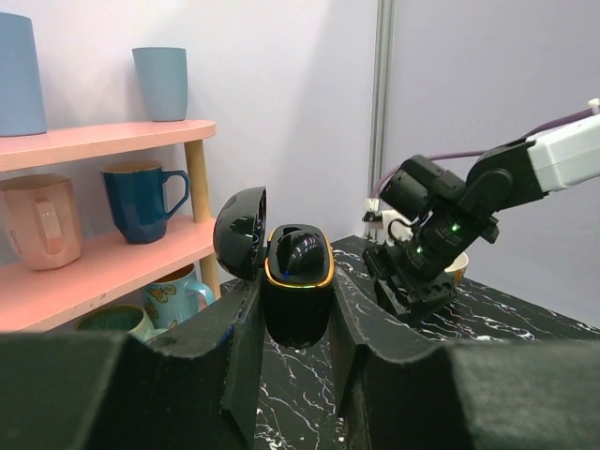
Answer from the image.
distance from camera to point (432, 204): 0.42 metres
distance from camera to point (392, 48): 0.90 metres
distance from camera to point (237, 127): 0.73 metres
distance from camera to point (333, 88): 0.86 metres
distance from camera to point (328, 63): 0.83 metres
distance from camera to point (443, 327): 0.66 metres
